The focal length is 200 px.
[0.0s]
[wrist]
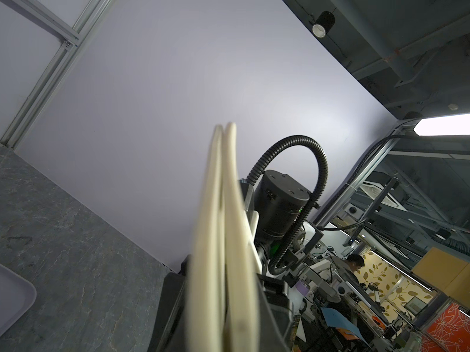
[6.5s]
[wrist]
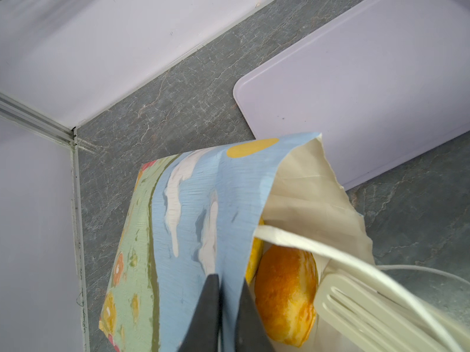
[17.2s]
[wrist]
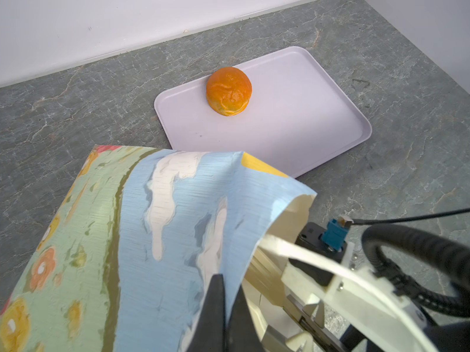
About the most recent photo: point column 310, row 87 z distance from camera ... 45.4 cm
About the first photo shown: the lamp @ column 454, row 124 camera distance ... 56.4 cm
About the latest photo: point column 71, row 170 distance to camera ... 32.9 cm
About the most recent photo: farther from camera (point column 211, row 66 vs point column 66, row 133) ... point column 211, row 66
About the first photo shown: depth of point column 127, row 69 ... 64.0 cm
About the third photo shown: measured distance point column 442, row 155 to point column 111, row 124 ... 66.6 cm
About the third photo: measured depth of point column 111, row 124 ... 37.0 cm
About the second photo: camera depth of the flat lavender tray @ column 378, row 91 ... 33.2 cm
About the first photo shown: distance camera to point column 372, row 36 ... 209.5 cm
